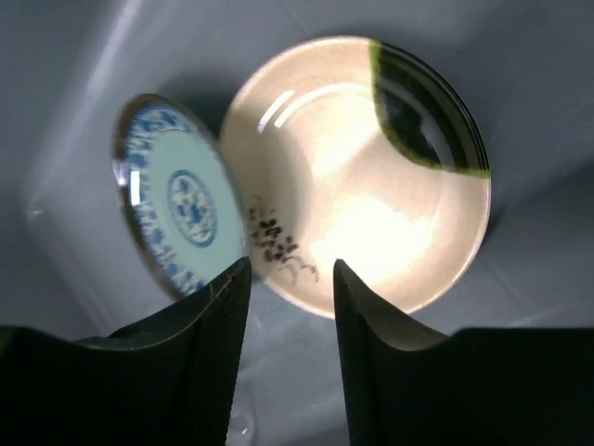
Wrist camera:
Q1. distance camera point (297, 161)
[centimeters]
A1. Looks like 20.6 cm.

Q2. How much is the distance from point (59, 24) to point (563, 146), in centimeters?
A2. About 28.7 cm apart.

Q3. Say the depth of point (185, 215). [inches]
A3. It's roughly 9.8 in from the lens.

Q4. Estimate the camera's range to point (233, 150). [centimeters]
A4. Somewhere near 21.4 cm.

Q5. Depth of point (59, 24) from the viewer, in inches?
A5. The camera is 8.8 in from point (59, 24).

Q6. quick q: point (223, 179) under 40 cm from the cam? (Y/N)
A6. Y.

